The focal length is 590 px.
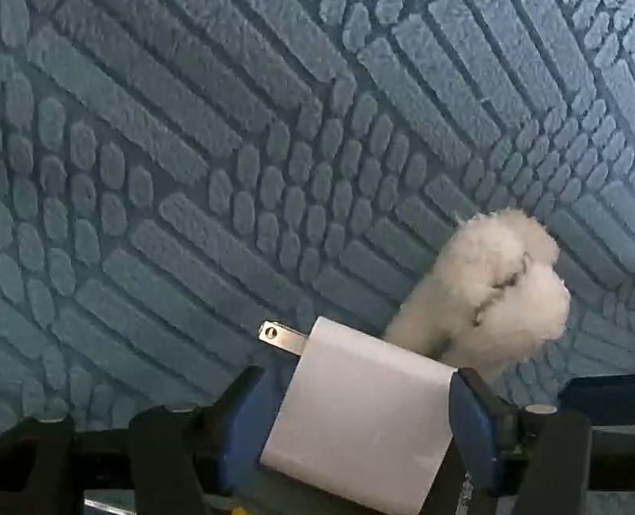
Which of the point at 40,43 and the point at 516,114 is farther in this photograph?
the point at 516,114

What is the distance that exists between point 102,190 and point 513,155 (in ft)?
0.42

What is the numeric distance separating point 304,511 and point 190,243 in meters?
0.09

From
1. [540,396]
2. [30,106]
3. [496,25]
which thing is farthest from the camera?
[540,396]

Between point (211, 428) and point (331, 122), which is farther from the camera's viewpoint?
point (331, 122)

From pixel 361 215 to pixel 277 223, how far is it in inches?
1.08

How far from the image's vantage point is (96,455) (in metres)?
0.09

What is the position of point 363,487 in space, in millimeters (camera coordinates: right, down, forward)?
(12, 66, 162)

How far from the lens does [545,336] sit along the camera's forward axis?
176 millimetres

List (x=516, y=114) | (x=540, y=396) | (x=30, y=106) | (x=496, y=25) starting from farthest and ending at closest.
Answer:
(x=540, y=396), (x=516, y=114), (x=496, y=25), (x=30, y=106)

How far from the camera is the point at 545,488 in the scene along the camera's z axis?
73 millimetres

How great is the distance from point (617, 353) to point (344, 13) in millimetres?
189

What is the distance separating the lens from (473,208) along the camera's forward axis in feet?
0.64

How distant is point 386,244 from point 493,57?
0.223ft

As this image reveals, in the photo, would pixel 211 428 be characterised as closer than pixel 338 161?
Yes

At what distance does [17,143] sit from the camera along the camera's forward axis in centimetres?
13.2

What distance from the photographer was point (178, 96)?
144mm

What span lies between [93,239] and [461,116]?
11.2 cm

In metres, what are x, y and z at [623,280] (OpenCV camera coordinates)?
(0.135, 0.011, 0.240)

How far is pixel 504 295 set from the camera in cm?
17.5

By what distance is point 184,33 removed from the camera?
134mm

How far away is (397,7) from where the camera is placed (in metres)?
0.15

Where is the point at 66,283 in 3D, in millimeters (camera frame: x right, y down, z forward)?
(-67, 7, 150)
